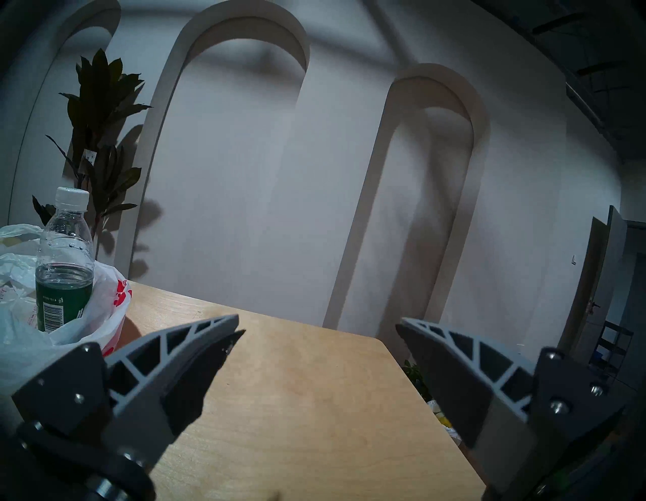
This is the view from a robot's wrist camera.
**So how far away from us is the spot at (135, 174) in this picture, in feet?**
3.9 ft.

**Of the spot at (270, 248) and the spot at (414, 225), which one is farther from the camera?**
The spot at (414, 225).

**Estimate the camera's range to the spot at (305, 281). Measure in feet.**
4.9 ft.

